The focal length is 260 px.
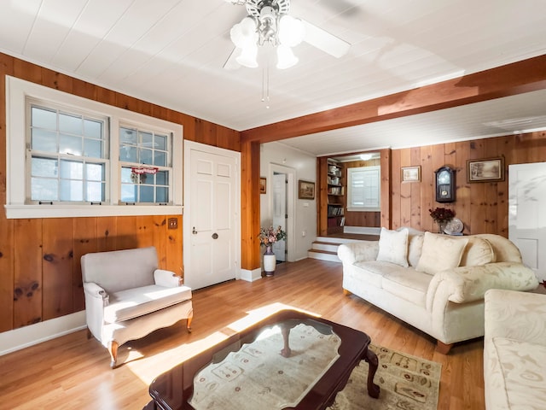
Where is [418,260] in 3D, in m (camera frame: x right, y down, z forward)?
(1.71, 0.65, 3.04)

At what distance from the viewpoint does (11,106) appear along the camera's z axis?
217 centimetres

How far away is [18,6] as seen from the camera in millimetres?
1657

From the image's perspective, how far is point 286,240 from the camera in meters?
5.55

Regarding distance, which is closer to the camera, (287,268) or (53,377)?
(53,377)

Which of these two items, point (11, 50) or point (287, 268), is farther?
point (287, 268)

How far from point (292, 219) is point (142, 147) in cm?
328

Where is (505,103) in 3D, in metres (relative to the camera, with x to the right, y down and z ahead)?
(2.80, -1.22, 3.11)

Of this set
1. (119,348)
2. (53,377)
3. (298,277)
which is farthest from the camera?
(298,277)

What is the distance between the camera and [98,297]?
2074 mm

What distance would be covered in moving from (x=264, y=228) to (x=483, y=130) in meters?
3.99

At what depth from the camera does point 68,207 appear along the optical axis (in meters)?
2.46

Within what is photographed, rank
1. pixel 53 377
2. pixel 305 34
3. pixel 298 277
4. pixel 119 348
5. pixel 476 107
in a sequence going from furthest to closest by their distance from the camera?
1. pixel 298 277
2. pixel 476 107
3. pixel 119 348
4. pixel 53 377
5. pixel 305 34

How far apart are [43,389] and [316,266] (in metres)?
4.19

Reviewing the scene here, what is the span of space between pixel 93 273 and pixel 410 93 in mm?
3545

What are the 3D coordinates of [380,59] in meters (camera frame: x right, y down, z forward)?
(0.90, -1.23, 2.18)

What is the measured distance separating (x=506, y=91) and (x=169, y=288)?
11.6 ft

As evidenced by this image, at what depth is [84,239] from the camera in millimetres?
2576

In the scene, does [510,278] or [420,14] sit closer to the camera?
[420,14]

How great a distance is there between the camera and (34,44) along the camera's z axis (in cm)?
206

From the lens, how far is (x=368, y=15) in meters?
1.69

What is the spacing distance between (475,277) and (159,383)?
7.62 feet

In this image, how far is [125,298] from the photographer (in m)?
2.21
